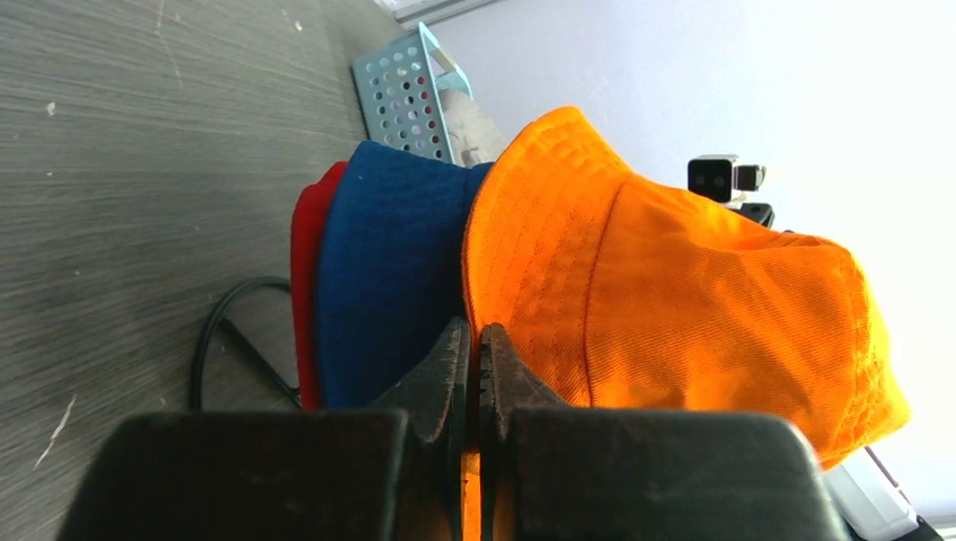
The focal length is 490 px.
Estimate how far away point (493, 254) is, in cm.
16.3
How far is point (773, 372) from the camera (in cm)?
15.8
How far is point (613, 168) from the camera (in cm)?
20.7
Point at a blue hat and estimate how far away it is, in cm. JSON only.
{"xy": [389, 299], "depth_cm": 16.0}
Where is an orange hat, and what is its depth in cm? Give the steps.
Location: (669, 307)
Opposite edges: (474, 204), (900, 426)
Size in pixels = sqrt((900 - 474)**2 + (426 - 204)**2) = 480 px
True size ~ 16.6 cm
Depth = focal length * true size / size in pixels = 490 * 16.6 / 480 = 16.9 cm
